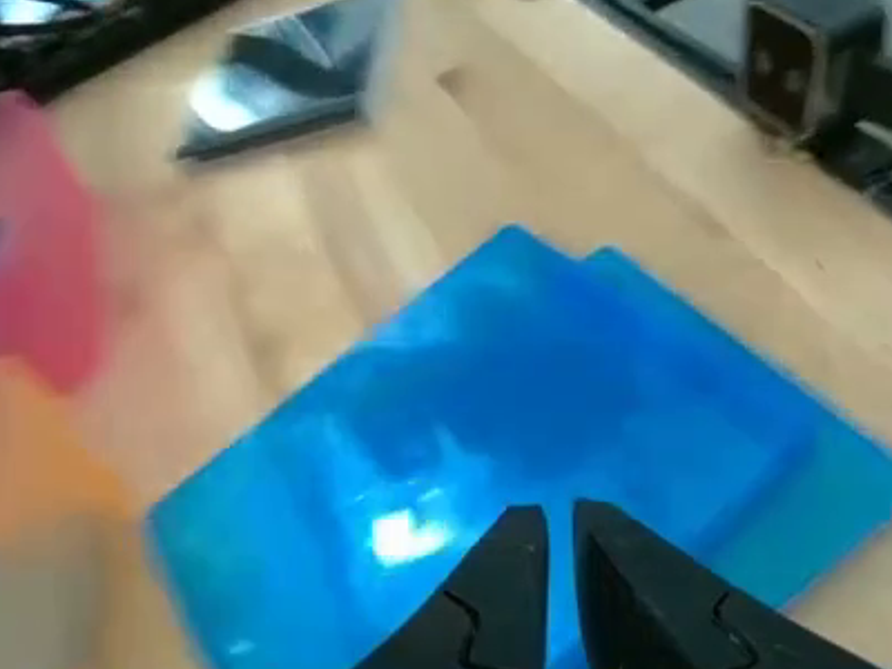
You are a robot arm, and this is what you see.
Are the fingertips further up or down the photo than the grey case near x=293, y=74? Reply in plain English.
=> The fingertips are further down in the photo.
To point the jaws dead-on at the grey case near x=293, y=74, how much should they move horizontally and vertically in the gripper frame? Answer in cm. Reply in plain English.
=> You'd go 12.8 centimeters to the left and 8.9 centimeters up.
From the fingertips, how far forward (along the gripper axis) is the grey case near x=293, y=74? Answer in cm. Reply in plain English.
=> 37.8 centimeters or so.
